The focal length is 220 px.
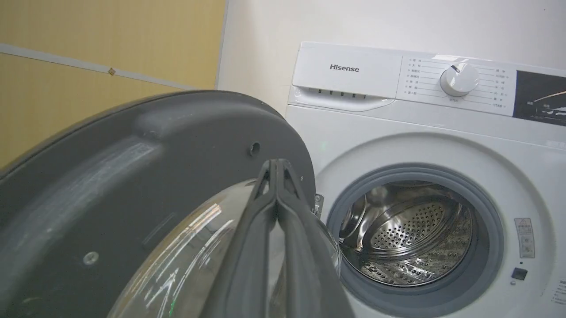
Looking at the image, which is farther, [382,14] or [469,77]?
[382,14]

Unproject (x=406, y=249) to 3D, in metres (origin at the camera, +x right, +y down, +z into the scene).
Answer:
(0.431, 0.331, 0.728)

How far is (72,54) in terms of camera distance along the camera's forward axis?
49.3 cm

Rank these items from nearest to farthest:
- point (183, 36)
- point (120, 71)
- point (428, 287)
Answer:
1. point (428, 287)
2. point (120, 71)
3. point (183, 36)

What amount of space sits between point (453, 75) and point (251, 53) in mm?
767

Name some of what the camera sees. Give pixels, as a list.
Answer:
- door (132,176)

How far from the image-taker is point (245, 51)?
93.9cm

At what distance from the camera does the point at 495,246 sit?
38.4 cm

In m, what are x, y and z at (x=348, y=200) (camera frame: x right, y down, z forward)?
(0.142, 0.100, 0.453)

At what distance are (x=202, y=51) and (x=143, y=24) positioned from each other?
27.4cm

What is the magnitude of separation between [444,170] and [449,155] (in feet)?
0.10

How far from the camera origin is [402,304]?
18.02 inches

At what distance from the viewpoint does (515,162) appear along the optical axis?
35.2 cm

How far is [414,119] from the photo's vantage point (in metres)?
0.39

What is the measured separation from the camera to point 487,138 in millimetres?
364

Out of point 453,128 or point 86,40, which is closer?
point 453,128

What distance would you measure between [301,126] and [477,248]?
44.0 centimetres

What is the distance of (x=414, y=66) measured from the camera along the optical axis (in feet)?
1.30
